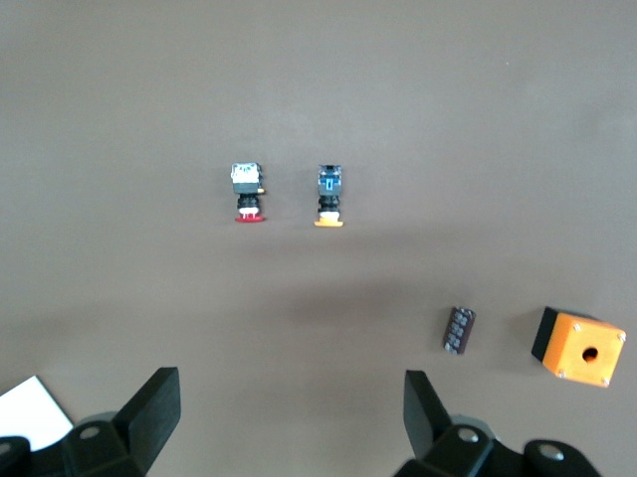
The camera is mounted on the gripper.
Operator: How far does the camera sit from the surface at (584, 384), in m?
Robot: 0.568
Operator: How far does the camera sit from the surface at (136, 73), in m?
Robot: 0.511
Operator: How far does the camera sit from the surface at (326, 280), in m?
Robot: 0.551
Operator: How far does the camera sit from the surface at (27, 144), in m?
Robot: 0.529
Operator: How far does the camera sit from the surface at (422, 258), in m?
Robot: 0.543
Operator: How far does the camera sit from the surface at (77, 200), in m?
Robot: 0.540
